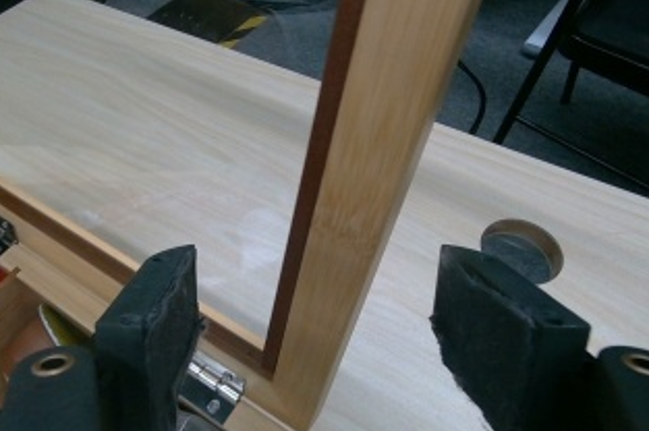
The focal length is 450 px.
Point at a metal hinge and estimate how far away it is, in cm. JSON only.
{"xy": [212, 390], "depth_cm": 17.5}
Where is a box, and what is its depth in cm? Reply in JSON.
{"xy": [69, 266], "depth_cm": 20.0}
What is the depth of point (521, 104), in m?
0.949
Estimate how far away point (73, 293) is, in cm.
19.9
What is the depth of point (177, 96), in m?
0.387
